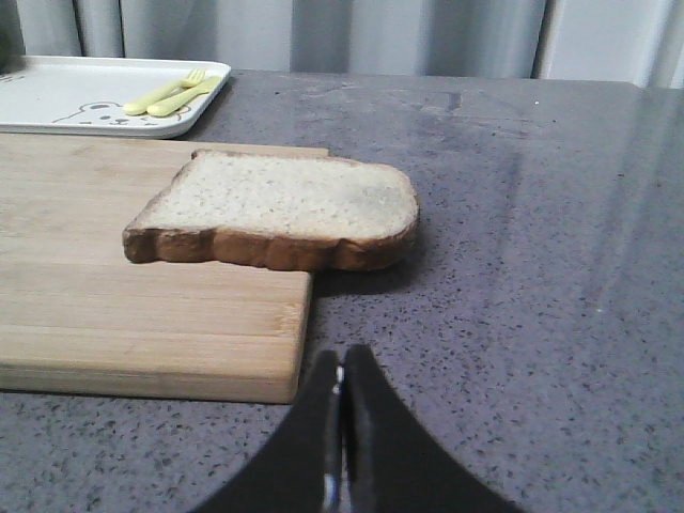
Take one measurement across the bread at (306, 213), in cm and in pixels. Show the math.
Physical span ≈ 13.4 cm
Opposite edges: (148, 205), (417, 219)
Span in pixels = √((417 − 148)² + (219 − 205)²) = 269 px
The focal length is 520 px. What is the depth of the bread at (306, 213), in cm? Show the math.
Depth = focal length × physical span / span in pixels = 520 × 13.4 / 269 = 25.9 cm
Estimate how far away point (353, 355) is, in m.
0.11
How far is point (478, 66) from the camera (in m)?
0.72
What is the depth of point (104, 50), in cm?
69.7
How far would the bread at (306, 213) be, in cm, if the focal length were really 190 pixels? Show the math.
Depth = focal length × physical span / span in pixels = 190 × 13.4 / 269 = 9.5 cm
